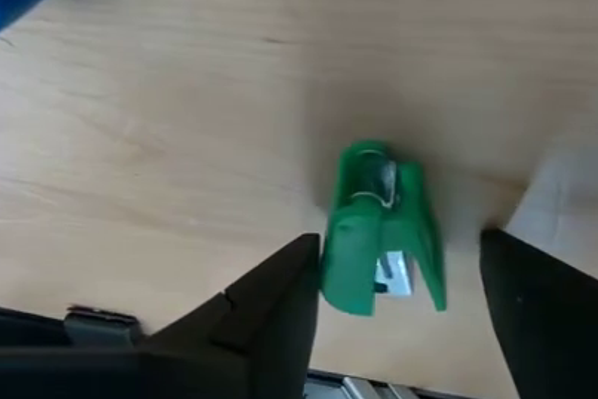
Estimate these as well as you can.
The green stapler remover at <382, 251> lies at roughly 8.9 centimeters from the camera.
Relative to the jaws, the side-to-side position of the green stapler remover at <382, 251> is 0.5 centimeters left.
